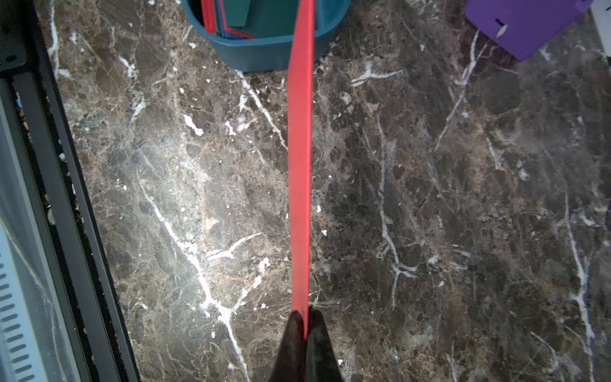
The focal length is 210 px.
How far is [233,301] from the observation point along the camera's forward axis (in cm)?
26.0

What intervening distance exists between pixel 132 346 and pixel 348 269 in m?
0.27

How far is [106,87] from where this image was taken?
258mm

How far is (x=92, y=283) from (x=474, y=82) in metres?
0.54

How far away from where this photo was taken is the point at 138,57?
26.1 centimetres

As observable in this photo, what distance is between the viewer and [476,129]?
0.937ft

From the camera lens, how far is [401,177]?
10.93 inches

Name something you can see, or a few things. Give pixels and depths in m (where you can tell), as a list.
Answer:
- red envelope (298,166)
- box (265,50): 0.215 m

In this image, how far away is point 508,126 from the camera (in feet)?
0.95

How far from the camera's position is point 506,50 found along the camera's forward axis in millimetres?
289

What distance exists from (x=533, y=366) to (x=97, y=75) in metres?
0.65

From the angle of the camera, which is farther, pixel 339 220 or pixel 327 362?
pixel 339 220

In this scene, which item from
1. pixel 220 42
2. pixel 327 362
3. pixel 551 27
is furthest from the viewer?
pixel 551 27

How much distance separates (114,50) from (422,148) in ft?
1.31

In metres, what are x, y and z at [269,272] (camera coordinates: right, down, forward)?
(-0.041, 0.088, 0.264)

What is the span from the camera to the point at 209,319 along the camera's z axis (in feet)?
0.84

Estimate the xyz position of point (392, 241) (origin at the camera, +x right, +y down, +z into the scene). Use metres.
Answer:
(0.115, 0.053, 0.274)

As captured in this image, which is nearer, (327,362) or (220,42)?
(327,362)
